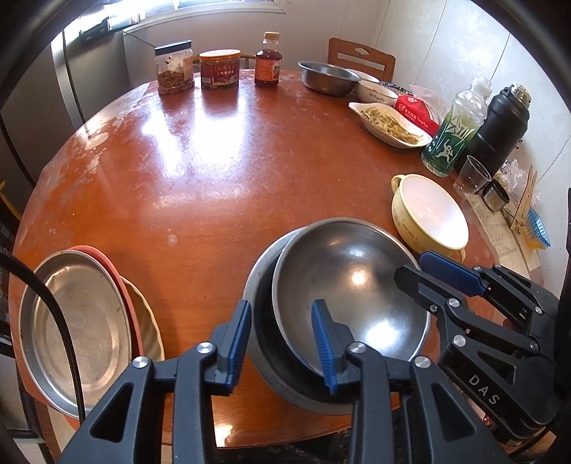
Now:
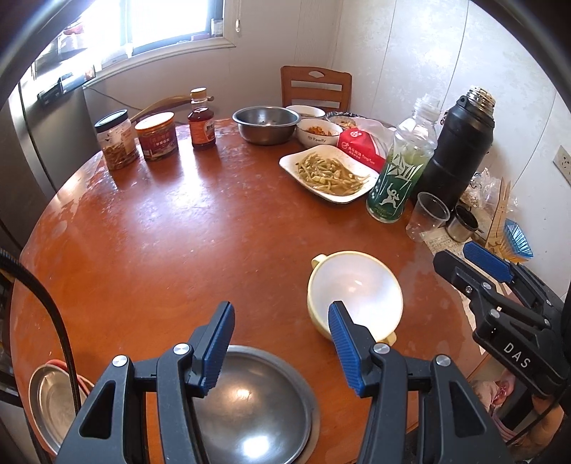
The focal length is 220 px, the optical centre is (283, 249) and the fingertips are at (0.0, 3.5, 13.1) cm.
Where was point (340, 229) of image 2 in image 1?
[404, 168]
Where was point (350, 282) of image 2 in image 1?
[421, 206]
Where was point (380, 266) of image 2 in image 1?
[448, 198]
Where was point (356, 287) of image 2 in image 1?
[426, 212]
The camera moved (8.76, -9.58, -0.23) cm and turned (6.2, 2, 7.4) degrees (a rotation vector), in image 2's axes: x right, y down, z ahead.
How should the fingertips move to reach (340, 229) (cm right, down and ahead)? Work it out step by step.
In image 1: (404, 168)
Lens distortion: too large to triangulate
Estimated depth ≈ 34.4 cm
Right of the camera ≈ 9.2 cm
Down from the camera ≈ -3.2 cm
Offset = (right, down, depth) − fingertips = (9.2, -3.2, 34.4) − (0.0, 3.5, 13.1) = (9.2, -6.7, 21.3) cm
Between the fingers? no
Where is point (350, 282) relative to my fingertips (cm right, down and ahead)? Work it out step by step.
In image 1: (421, 206)
Lens distortion: too large to triangulate
Estimated depth ≈ 27.0 cm
Right of the camera ≈ 8.6 cm
Down from the camera ≈ 4.2 cm
Offset = (right, down, depth) − fingertips = (8.6, 4.2, 27.0) − (0.0, 3.5, 13.1) = (8.6, 0.7, 13.9) cm
Between the fingers? no
